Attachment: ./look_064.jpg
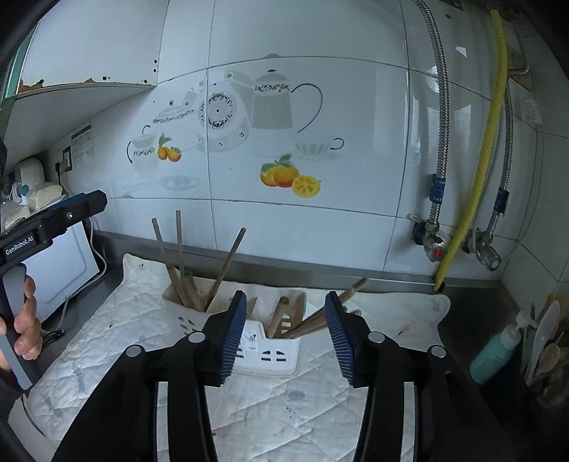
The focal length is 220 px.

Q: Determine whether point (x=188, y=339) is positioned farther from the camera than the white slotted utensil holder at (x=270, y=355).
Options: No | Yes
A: No
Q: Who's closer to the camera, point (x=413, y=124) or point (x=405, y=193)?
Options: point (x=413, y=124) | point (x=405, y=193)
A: point (x=413, y=124)
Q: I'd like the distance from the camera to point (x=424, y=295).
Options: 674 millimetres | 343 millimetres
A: 343 millimetres
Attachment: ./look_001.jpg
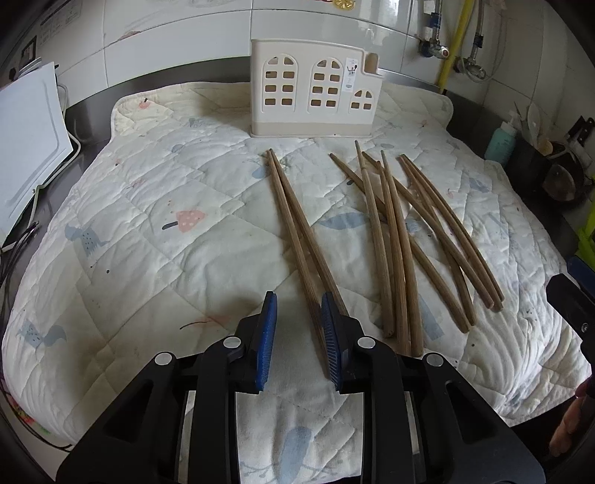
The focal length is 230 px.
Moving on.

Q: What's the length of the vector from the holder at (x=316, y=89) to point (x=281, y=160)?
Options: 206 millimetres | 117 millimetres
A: 117 millimetres
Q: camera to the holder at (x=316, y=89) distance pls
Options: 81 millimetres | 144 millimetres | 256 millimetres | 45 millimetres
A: 256 millimetres
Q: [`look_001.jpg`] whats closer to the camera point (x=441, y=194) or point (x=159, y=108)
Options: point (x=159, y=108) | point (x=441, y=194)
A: point (x=441, y=194)
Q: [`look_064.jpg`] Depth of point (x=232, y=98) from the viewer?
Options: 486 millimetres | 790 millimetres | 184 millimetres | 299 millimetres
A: 299 millimetres
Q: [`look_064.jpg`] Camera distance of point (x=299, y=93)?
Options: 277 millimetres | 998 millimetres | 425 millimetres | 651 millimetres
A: 277 millimetres
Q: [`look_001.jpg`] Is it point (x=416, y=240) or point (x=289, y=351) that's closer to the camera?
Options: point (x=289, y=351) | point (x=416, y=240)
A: point (x=289, y=351)
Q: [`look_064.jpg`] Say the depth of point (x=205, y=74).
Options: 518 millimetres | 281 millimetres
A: 281 millimetres
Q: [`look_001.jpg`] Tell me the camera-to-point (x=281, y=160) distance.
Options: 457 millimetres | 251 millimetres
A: 251 millimetres
